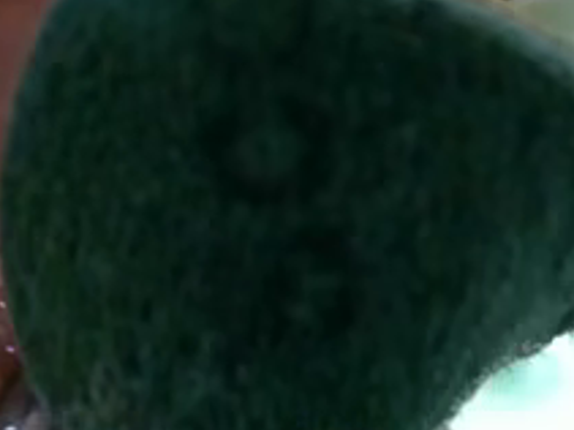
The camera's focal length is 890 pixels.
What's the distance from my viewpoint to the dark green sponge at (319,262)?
7.1 centimeters.
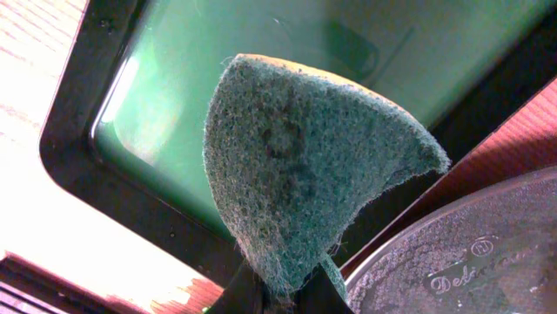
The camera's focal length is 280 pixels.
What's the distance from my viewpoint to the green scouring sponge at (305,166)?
6.6 centimeters.
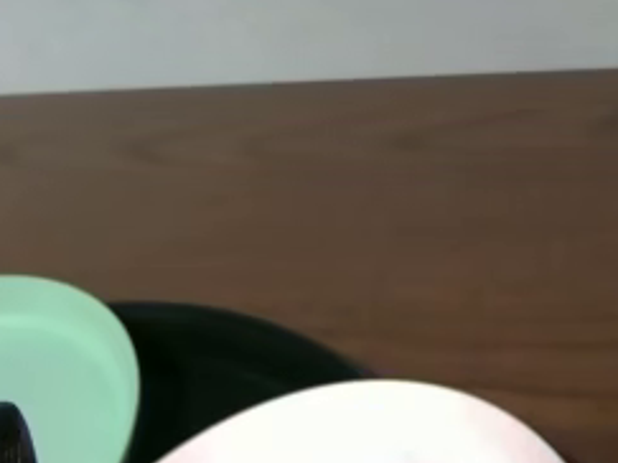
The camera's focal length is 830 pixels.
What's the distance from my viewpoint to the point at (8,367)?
39.5 centimeters.
